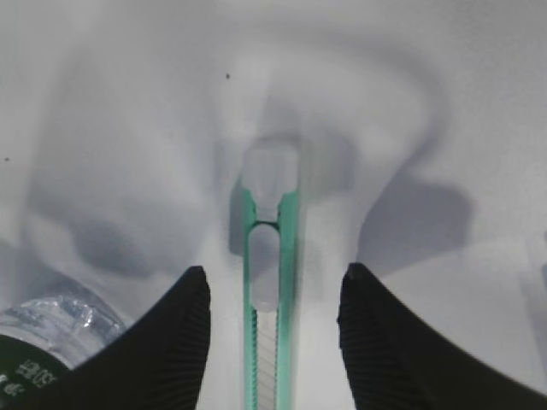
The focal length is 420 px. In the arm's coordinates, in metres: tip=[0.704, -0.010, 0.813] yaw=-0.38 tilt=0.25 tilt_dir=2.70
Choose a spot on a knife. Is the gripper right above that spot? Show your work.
Knife: at (269, 300)
Going straight down, the gripper lands at: (272, 272)
Offset right in the picture ≈ 0.000 m
Offset up in the picture ≈ -0.010 m
Picture right, in the arm's axes = (cos(yaw), sin(yaw)) = (cos(-0.38), sin(-0.38)) = (0.929, -0.371)
Picture up, in the arm's axes = (-sin(yaw), cos(yaw)) = (0.371, 0.929)
Move = offset right * picture right + offset up * picture up = 0.000 * (0.929, -0.371) + (-0.010) * (0.371, 0.929) = (-0.004, -0.009) m
Target = tip + move = (0.704, -0.010) + (-0.004, -0.009) = (0.700, -0.019) m
Length of the move = sqrt((-0.004)^2 + (-0.009)^2) = 0.010 m
Lined up (within 0.02 m)? 0.010 < 0.02, so yes
